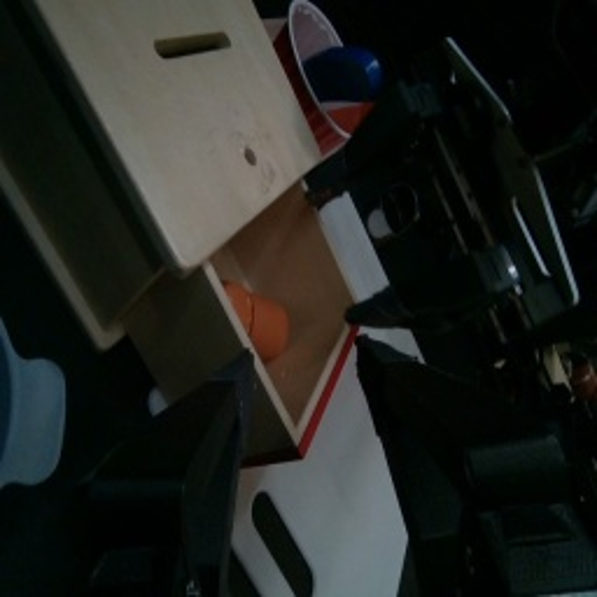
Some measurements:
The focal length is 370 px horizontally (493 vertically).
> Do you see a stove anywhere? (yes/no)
no
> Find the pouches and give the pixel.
I can't spot any pouches.
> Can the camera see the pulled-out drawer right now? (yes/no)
yes
